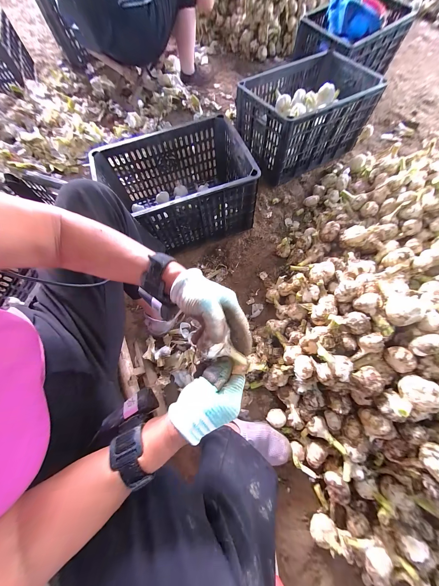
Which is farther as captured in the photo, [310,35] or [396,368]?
[310,35]

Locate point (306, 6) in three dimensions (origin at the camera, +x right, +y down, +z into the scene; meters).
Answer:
(0.449, -1.481, 1.025)

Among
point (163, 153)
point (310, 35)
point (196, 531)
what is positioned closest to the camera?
point (196, 531)

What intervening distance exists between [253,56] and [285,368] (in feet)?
5.308

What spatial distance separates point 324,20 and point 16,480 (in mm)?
1620

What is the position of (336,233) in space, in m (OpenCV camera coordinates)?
(0.366, -0.185, 0.620)

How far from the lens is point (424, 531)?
0.446 metres

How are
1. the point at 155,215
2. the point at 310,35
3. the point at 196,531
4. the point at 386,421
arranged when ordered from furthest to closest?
the point at 310,35
the point at 155,215
the point at 386,421
the point at 196,531

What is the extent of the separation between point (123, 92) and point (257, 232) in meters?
0.997

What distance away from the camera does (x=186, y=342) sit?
0.610 metres

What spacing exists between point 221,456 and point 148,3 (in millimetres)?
1397

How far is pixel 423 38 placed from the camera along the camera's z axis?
48.87 inches

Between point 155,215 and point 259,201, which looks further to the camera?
point 259,201

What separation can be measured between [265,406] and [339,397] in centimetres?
19.0

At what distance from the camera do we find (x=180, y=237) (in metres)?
0.666

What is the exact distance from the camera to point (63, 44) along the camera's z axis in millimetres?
1071

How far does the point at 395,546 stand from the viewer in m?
0.440

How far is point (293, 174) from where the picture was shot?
807 millimetres

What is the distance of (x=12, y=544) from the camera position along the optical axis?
176 millimetres

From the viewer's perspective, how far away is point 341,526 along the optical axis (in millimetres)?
482

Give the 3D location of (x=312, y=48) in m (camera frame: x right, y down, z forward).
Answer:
(0.405, -1.062, 0.861)

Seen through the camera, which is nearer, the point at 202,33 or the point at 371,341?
the point at 371,341

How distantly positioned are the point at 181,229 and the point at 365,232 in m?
0.533
